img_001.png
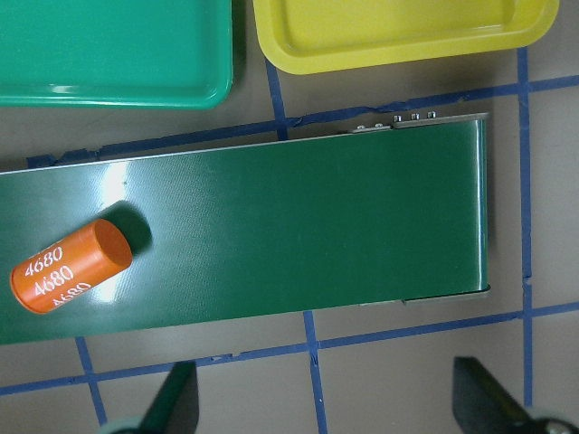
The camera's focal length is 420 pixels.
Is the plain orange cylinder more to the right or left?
Left.
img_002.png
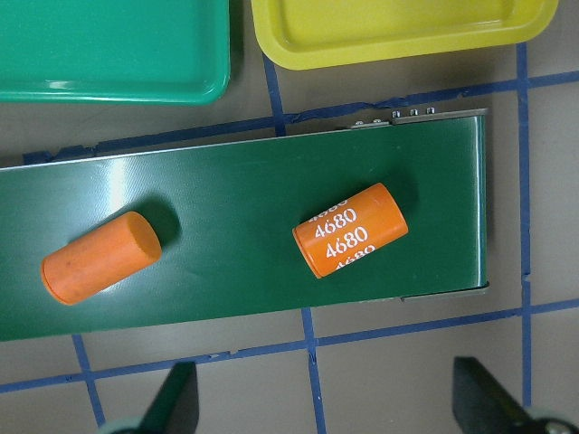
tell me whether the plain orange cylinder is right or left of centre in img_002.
Left.
